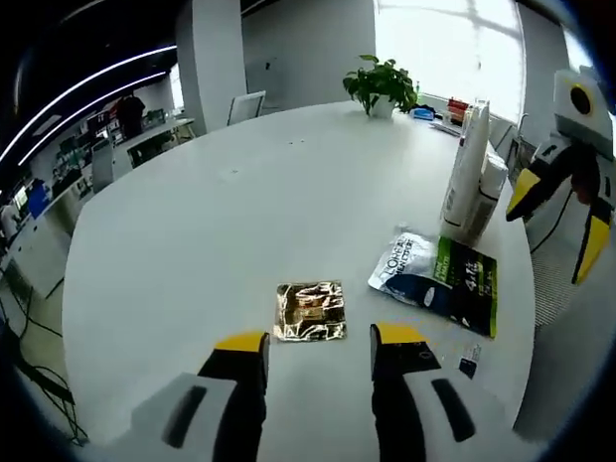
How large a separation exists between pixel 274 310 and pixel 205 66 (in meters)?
2.838

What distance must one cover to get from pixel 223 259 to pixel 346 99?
8.783 feet

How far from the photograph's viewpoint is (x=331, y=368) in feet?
0.465

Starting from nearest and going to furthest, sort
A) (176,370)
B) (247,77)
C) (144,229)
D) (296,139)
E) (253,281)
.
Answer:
(176,370)
(253,281)
(144,229)
(296,139)
(247,77)

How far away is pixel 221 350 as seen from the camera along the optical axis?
0.077 m

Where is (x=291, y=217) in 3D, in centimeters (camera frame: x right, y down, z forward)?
(-2.3, -1.9, 29.3)

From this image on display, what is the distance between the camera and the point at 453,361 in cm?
12.6

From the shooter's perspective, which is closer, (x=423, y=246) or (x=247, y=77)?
(x=423, y=246)

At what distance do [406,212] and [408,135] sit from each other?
0.514 meters

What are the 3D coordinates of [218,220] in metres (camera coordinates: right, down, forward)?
(-0.137, -0.017, 0.299)

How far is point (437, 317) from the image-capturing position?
0.163 meters

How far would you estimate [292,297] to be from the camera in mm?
196

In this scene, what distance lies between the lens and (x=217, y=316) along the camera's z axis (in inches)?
7.08

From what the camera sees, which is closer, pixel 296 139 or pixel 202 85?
pixel 296 139

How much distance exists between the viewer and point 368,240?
24.9 cm

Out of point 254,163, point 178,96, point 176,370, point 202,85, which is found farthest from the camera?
point 178,96

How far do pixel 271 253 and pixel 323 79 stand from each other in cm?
280.9

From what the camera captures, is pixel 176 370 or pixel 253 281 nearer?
pixel 176 370

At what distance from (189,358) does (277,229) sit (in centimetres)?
19.1

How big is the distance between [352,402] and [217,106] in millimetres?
2926

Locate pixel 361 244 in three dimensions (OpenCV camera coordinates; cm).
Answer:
(6.4, 1.7, 24.6)

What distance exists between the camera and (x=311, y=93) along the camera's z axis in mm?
2427

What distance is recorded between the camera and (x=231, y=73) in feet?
6.738
